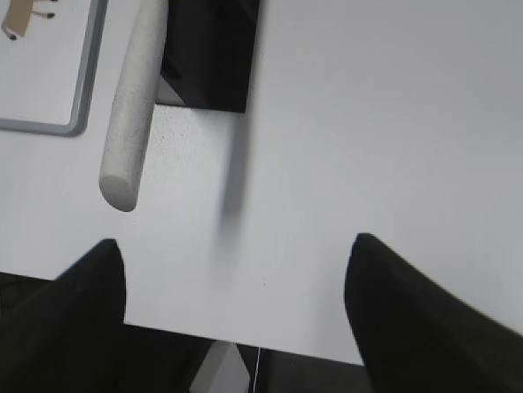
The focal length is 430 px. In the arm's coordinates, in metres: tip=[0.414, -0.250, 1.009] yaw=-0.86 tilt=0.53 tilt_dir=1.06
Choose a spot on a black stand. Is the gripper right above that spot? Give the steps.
Black stand: at (212, 47)
Going straight down, the gripper lands at: (287, 230)
Gap right in the picture ≈ -0.055 m
Gap up in the picture ≈ 0.143 m
Picture right, in the arm's axes = (cos(yaw), sin(yaw)) = (cos(-0.86), sin(-0.86)) = (0.652, -0.758)
Picture up, in the arm's axes = (-sin(yaw), cos(yaw)) = (0.758, 0.652)
Move = gap right * picture right + gap up * picture up = -0.055 * (0.652, -0.758) + 0.143 * (0.758, 0.652) = (0.073, 0.135) m
Goal = tip + move = (0.414, -0.250) + (0.073, 0.135) = (0.487, -0.115) m
Distance to move = sqrt(0.073^2 + 0.135^2) = 0.153 m
Lined up (within 0.02 m)? 0.153 >= 0.02, so no
